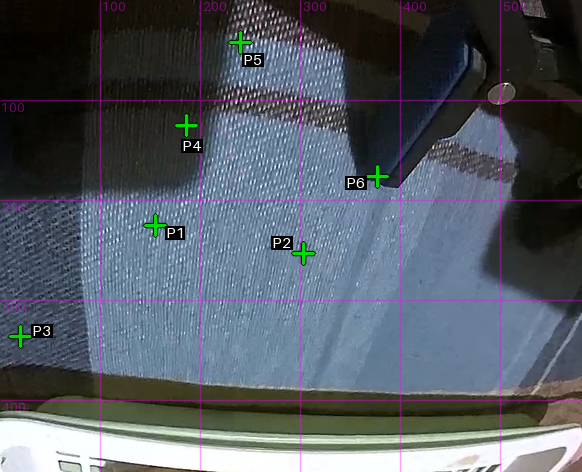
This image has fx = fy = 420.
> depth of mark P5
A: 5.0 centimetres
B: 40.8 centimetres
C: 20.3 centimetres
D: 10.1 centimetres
D: 10.1 centimetres
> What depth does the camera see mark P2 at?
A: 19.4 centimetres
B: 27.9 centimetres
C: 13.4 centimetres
C: 13.4 centimetres
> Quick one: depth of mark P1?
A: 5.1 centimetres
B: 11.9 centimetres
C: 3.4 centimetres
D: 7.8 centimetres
B: 11.9 centimetres
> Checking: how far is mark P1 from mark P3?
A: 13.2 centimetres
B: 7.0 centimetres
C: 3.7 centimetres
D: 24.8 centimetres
B: 7.0 centimetres
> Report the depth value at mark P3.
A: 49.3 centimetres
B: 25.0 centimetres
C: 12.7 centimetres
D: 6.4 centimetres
C: 12.7 centimetres
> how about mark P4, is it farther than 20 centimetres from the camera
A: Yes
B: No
B: No
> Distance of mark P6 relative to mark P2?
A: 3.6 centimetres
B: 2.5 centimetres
A: 3.6 centimetres
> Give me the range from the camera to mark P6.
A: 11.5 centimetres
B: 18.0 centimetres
A: 11.5 centimetres
